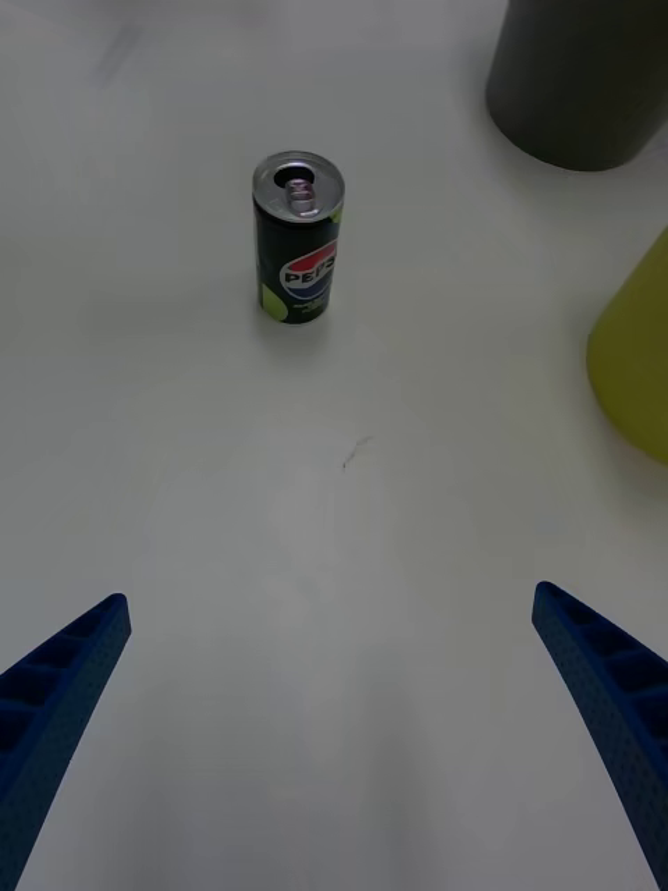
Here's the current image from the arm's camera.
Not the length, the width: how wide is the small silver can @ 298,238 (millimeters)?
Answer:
49 mm
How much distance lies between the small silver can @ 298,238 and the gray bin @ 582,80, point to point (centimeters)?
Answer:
27.7 cm
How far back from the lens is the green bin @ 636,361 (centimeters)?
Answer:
34.1 cm
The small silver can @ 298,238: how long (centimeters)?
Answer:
10.9 cm
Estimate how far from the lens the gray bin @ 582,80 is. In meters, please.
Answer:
0.402 m
